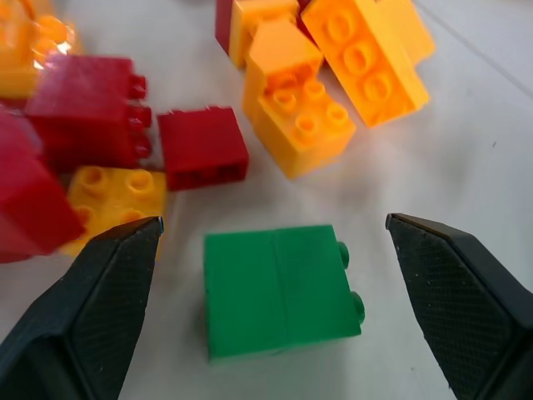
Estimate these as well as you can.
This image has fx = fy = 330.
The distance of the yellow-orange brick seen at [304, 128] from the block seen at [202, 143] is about 4 cm.
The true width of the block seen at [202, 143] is 3 cm.
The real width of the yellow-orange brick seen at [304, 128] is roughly 3 cm.
